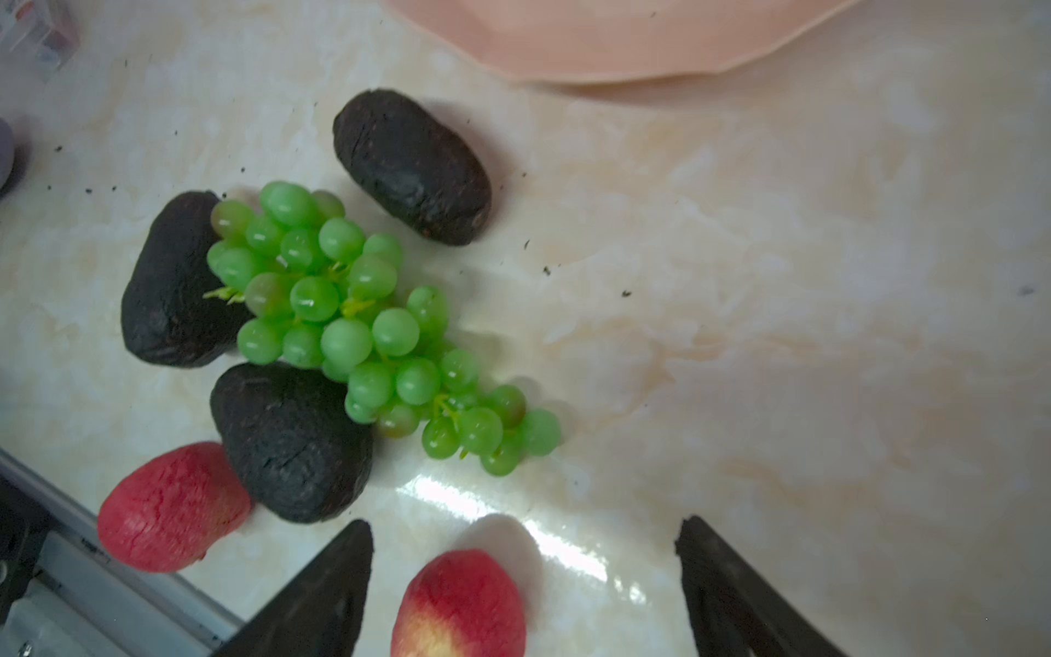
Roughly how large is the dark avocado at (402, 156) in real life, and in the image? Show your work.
Real size ≈ 8.2 cm
Edge pixels: (343, 109), (485, 223)
Size in pixels = √((485 − 343)² + (223 − 109)²) = 182 px
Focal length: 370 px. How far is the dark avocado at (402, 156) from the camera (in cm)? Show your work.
Distance from the camera = focal length × real size / size in pixels = 370 × 8.2 / 182 = 16.7 cm
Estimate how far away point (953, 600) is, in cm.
13.4
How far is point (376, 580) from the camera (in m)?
0.187
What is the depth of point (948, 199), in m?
0.149
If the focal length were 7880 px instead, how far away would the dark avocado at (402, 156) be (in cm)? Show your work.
Distance from the camera = focal length × real size / size in pixels = 7880 × 8.2 / 182 = 355.0 cm
